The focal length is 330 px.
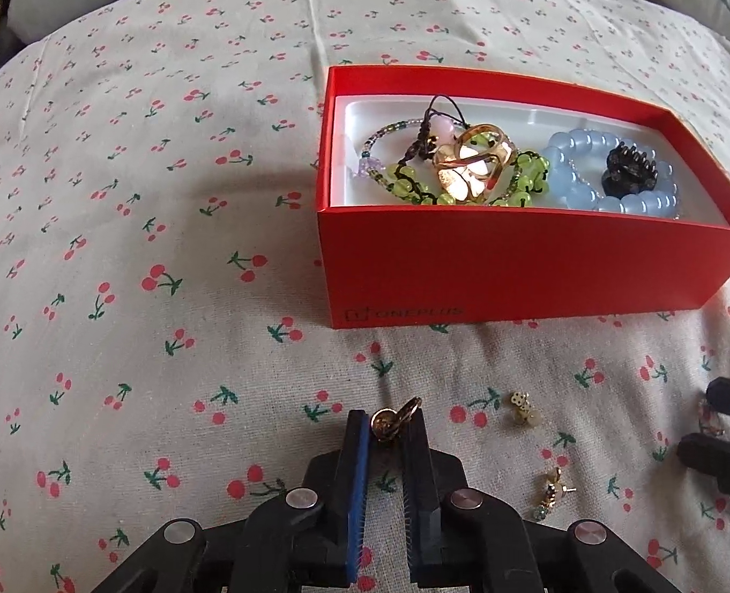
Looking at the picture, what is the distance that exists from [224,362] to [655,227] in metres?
0.15

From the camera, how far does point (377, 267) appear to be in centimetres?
11.4

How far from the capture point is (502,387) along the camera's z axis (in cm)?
12.9

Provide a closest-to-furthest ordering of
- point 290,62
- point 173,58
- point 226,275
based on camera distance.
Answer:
1. point 226,275
2. point 290,62
3. point 173,58

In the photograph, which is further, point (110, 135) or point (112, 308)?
point (110, 135)

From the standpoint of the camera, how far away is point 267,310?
140mm

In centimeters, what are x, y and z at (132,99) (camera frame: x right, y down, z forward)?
(-17.7, -14.9, 23.0)

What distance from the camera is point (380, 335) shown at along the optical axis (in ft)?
0.45

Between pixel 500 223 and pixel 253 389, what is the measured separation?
92mm

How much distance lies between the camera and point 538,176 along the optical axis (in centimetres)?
13.0

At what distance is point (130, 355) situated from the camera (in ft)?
0.42

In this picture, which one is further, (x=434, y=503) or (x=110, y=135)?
(x=110, y=135)

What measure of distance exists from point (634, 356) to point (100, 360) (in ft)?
0.70

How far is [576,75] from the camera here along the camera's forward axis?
24.2cm

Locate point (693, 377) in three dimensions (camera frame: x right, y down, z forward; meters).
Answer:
(0.144, 0.034, 0.124)

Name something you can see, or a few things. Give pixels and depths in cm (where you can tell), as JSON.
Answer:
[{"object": "blue bead bracelet", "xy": [603, 177]}, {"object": "small gold ring", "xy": [389, 422]}, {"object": "red box", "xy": [522, 269], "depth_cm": 11.5}]

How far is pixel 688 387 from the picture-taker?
0.12 meters

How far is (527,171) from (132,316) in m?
0.16
